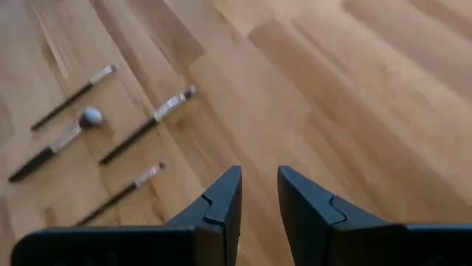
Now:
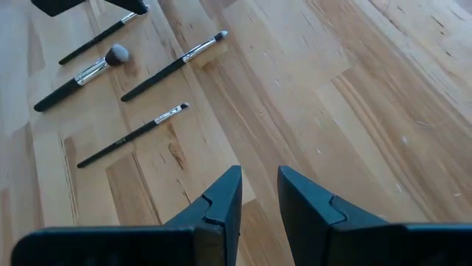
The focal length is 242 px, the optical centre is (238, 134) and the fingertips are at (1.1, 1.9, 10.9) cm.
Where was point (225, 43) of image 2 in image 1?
[194, 99]
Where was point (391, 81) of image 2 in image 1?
[349, 124]
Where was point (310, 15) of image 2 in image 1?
[269, 65]
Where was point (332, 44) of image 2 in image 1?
[292, 91]
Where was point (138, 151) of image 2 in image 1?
[122, 215]
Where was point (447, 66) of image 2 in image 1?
[394, 105]
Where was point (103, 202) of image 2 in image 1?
out of view
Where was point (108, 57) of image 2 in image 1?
[81, 120]
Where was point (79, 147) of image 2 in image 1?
[60, 216]
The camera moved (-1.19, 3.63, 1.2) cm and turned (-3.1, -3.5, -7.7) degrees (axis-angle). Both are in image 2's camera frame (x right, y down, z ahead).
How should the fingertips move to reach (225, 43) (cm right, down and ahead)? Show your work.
Match in image 1: (194, 99)
Lens distortion: small
Corrected for the turn = (194, 99) rotated by (3.1, 3.5, 7.7) degrees = (215, 81)
Parallax in y = 81 − 43 = 38 px
Pixels from centre = 81 − 134 = -53 px
Depth = (focal length × move down − pixels from centre × move ahead) ÷ parallax = (242 × 3.63 − (-53) × 1.2) ÷ 38 = (878.46 − (-63.6)) ÷ 38 = 942.06 ÷ 38 = 24.8 cm
Right of the camera = (x − centre x) × depth ÷ focal length = (225 − 238) × 24.8 ÷ 242 = -1.3 cm
Down from the camera = (y − centre y) × depth ÷ focal length = (43 − 134) × 24.8 ÷ 242 = -9.3 cm
Offset = (right, down, depth) − fingertips = (-1.3, -9.3, 24.8) − (1.1, 1.9, 10.9) = (-2.4, -11.2, 13.9) cm
Between the fingers? no
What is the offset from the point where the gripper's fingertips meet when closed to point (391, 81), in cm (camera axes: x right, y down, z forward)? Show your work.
Match in image 1: (349, 124)
Lens distortion: small
Corrected for the turn = (349, 124) rotated by (3.1, 3.5, 7.7) degrees = (369, 127)
Parallax in y = 127 − 81 = 46 px
Pixels from centre = 127 − 134 = -7 px
Depth = (focal length × move down − pixels from centre × move ahead) ÷ parallax = (242 × 3.63 − (-7) × 1.2) ÷ 46 = (878.46 − (-8.4)) ÷ 46 = 886.86 ÷ 46 = 19.3 cm
Right of the camera = (x − centre x) × depth ÷ focal length = (391 − 238) × 19.3 ÷ 242 = 12.2 cm
Down from the camera = (y − centre y) × depth ÷ focal length = (81 − 134) × 19.3 ÷ 242 = -4.2 cm
Offset = (right, down, depth) − fingertips = (12.2, -4.2, 19.3) − (1.1, 1.9, 10.9) = (11.1, -6.1, 8.4) cm
Between the fingers? no
